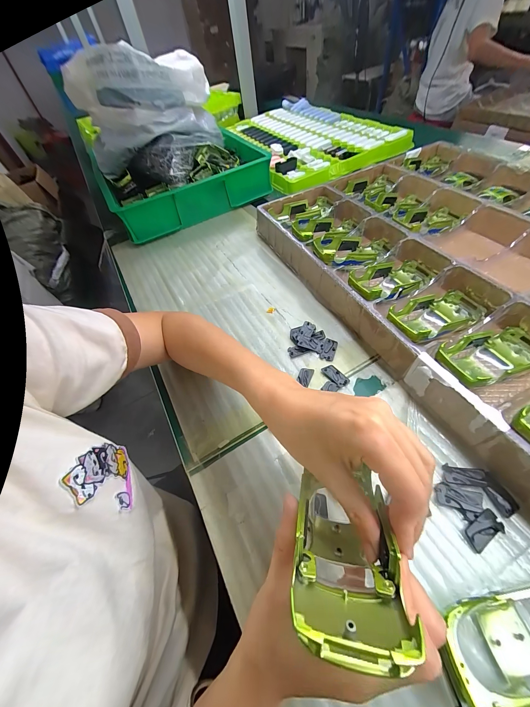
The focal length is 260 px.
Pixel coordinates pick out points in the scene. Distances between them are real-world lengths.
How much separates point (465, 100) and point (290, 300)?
2076 mm

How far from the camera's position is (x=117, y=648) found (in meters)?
0.169

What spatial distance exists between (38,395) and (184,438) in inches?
5.74

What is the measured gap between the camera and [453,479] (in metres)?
0.236

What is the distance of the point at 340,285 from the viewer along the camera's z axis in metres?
0.342

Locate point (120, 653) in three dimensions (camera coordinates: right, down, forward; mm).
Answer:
(-95, 197, 169)

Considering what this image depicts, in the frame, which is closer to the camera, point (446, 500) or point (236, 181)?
point (446, 500)

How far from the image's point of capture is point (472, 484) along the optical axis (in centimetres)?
23.1

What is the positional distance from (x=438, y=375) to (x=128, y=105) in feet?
2.444

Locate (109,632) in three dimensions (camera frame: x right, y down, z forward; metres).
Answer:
(-0.103, 0.184, 0.170)

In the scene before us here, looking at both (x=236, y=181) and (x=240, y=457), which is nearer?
(x=240, y=457)

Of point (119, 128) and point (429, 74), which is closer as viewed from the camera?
point (119, 128)

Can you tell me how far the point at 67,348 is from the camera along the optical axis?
0.208m

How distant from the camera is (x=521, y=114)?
3.629 ft

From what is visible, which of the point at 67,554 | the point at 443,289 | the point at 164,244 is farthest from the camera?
the point at 164,244

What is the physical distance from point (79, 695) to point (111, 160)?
863 millimetres

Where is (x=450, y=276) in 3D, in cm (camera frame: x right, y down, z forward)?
(25.2, -10.5, 34.9)

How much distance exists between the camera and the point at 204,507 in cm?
25.4

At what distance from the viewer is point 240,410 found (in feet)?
1.014

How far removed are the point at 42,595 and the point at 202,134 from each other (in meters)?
0.825

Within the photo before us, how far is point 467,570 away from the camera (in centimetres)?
20.3

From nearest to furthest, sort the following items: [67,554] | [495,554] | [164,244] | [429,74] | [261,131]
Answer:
[67,554] < [495,554] < [164,244] < [261,131] < [429,74]

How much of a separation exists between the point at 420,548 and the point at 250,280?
40.7cm
